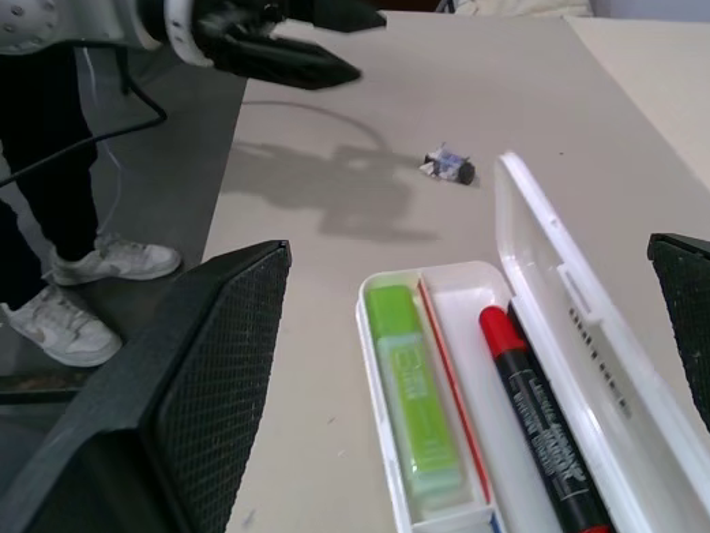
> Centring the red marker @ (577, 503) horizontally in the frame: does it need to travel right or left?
left
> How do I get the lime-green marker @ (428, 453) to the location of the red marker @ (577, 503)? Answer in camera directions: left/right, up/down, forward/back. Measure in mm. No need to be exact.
right: 62, down: 12 and back: 22
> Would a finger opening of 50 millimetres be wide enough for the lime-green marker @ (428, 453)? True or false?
True.
